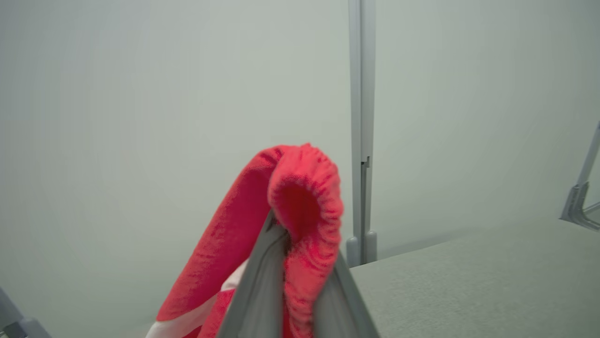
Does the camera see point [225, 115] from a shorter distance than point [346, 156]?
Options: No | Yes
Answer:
Yes
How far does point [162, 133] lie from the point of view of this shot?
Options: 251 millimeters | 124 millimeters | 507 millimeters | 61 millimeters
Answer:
507 millimeters
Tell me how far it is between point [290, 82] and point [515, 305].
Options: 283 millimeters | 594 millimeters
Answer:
594 millimeters
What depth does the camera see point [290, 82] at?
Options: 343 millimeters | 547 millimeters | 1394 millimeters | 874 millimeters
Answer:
547 millimeters
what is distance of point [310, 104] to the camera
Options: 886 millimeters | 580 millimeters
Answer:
580 millimeters
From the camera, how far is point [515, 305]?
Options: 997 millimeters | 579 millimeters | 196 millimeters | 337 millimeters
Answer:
337 millimeters
